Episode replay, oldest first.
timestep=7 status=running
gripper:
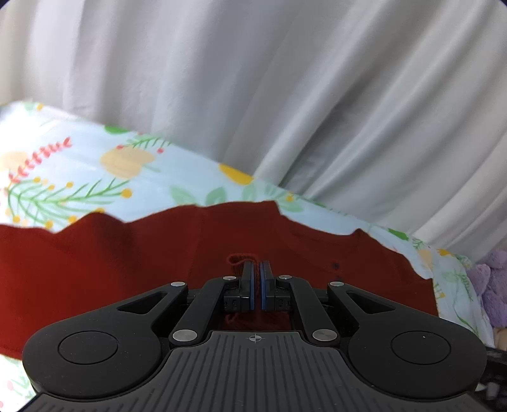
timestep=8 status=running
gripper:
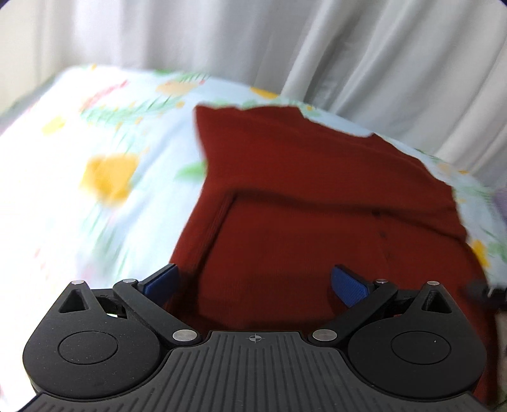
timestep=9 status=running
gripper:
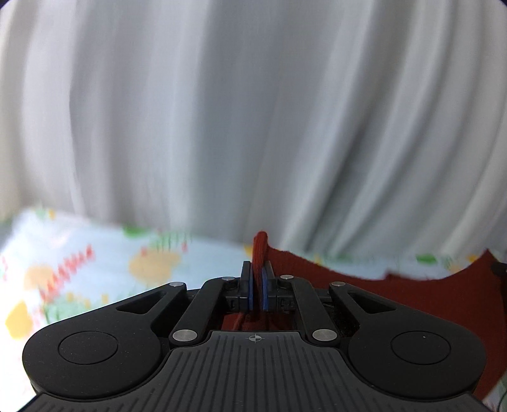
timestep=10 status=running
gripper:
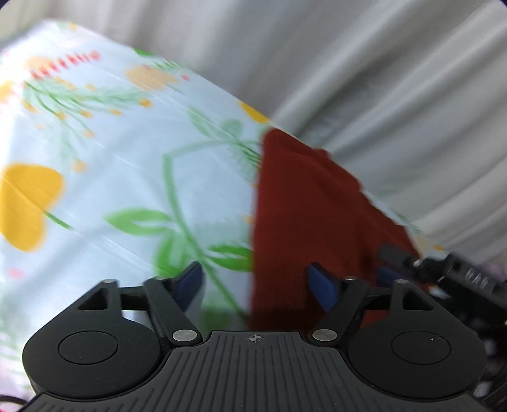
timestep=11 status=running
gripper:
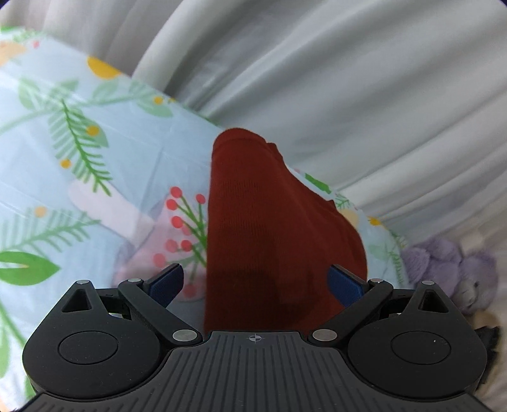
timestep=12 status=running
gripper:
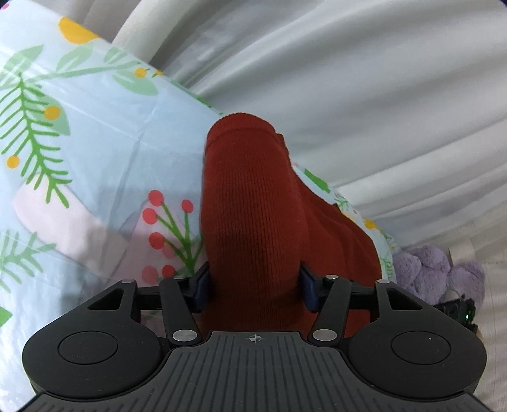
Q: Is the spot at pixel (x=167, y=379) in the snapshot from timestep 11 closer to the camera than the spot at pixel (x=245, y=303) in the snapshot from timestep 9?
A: yes
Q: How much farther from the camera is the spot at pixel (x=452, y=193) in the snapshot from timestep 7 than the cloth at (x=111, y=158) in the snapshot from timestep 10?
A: 9.6 inches
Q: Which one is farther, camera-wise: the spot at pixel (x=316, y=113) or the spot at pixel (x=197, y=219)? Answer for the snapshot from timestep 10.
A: the spot at pixel (x=316, y=113)
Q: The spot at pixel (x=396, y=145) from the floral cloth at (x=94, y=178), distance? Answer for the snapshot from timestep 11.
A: 18.6 inches
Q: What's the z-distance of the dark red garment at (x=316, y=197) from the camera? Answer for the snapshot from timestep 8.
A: 10.1 inches
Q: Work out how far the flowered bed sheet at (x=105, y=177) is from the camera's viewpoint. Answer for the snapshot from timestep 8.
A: 8.2 inches
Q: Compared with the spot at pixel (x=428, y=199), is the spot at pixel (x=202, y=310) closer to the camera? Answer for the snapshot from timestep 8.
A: yes
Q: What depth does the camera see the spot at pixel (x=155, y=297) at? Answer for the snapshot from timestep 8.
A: 4.1 inches
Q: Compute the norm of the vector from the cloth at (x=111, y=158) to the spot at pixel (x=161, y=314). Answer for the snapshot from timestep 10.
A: 6.6 inches
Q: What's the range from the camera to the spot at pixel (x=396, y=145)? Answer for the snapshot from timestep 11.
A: 15.1 inches
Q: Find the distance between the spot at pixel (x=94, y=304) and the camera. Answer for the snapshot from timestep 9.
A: 8.9 inches
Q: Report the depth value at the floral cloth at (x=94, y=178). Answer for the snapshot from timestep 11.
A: 6.3 inches
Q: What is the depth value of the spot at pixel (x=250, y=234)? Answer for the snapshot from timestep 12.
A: 4.7 inches
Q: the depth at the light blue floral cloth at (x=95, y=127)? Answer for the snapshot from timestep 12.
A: 5.1 inches
